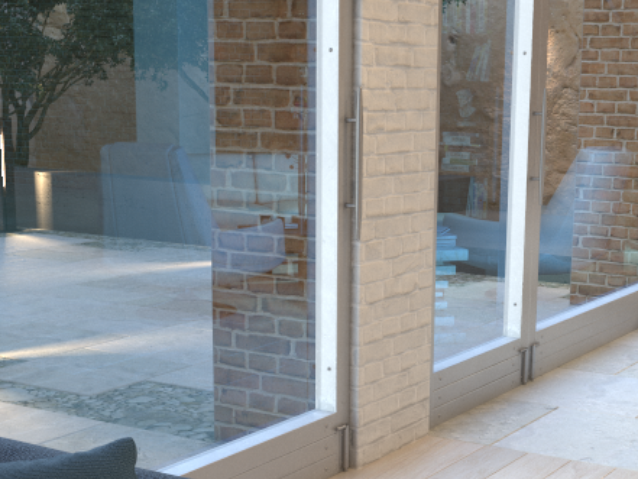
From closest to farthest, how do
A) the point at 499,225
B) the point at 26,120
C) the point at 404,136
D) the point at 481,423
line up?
the point at 26,120 → the point at 404,136 → the point at 481,423 → the point at 499,225

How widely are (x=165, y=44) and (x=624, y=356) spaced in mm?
3539

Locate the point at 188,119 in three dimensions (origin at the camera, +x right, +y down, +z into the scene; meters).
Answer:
(-0.37, -0.34, 3.71)

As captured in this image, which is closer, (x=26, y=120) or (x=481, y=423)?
(x=26, y=120)

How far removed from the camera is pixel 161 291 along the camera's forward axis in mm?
3654

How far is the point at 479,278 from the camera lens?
17.7ft

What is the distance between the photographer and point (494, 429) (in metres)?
4.98

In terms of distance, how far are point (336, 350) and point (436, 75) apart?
1.12 metres

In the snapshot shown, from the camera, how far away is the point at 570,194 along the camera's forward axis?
6178mm

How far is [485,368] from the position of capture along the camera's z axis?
211 inches

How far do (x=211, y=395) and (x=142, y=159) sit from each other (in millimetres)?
782

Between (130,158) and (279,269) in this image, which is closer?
(130,158)

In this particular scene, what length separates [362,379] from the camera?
4.44 m

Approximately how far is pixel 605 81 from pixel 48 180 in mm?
3878

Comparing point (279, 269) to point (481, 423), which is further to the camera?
point (481, 423)

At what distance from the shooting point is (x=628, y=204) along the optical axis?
690cm

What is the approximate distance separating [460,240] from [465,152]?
36 centimetres

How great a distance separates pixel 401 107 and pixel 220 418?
4.35 feet

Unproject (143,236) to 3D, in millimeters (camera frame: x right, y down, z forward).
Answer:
(-481, -3, 3577)

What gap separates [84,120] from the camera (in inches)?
132

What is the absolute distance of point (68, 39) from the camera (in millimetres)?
3297

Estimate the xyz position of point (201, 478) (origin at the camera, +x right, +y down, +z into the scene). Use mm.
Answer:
(-349, 714, 3765)

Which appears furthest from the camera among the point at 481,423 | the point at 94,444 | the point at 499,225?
the point at 499,225
